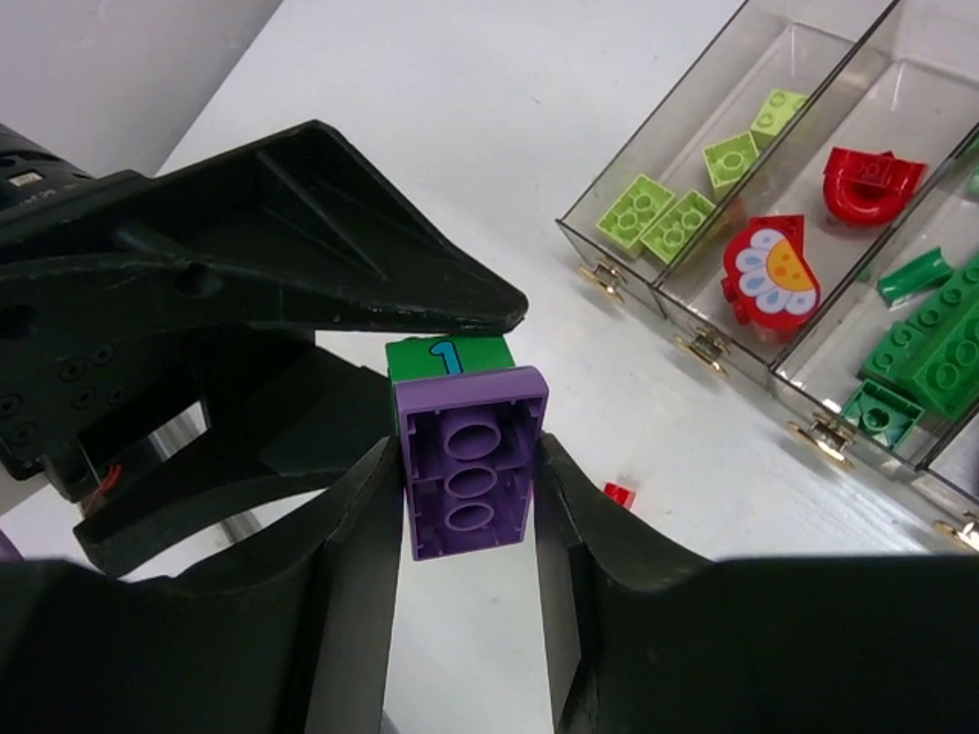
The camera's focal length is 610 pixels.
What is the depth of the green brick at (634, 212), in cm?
40.7
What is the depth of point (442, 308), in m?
0.151
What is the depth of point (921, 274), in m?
0.334
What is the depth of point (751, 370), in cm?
34.5
